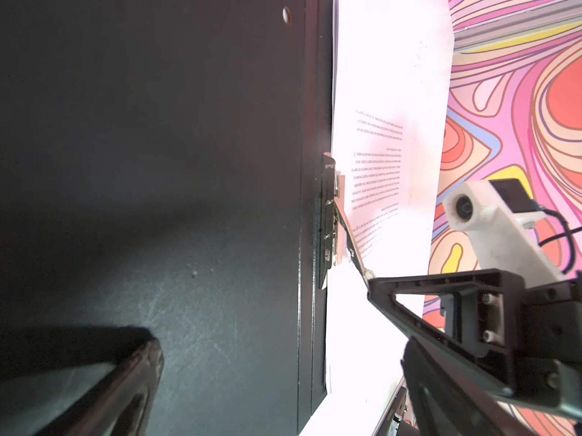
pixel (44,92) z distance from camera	6.1 cm.
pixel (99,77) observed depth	7.0 cm.
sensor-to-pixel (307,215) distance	17.0 cm.
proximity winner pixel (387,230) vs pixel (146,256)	Pixel (146,256).
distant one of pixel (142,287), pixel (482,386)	Pixel (482,386).
